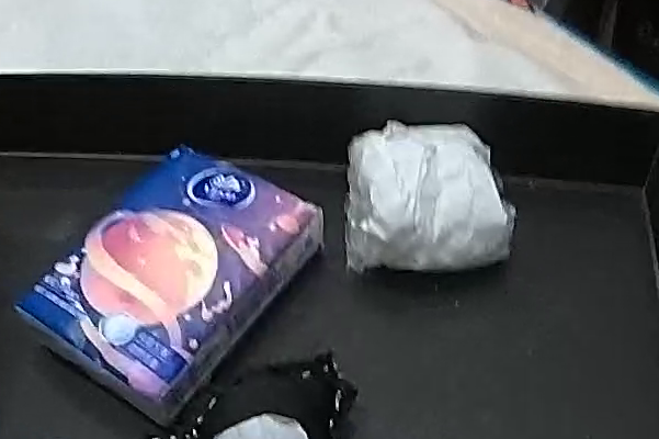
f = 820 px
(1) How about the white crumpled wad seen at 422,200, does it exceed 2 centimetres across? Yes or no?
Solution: yes
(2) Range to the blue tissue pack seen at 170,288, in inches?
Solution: about 8.1 inches
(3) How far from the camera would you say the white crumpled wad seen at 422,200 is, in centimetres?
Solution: about 20.8 centimetres
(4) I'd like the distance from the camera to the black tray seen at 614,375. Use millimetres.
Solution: about 202 millimetres
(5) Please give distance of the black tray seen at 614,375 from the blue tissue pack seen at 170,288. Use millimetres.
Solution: about 119 millimetres
